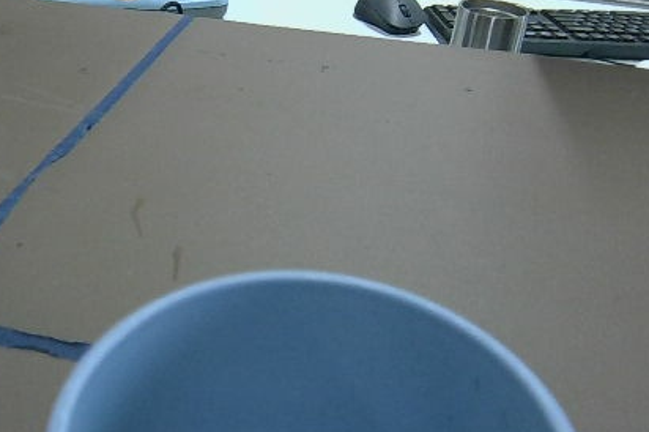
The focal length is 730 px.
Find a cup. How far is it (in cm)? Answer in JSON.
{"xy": [489, 24], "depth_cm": 59.4}
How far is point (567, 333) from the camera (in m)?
0.294
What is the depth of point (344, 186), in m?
0.386
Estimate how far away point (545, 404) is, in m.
0.170
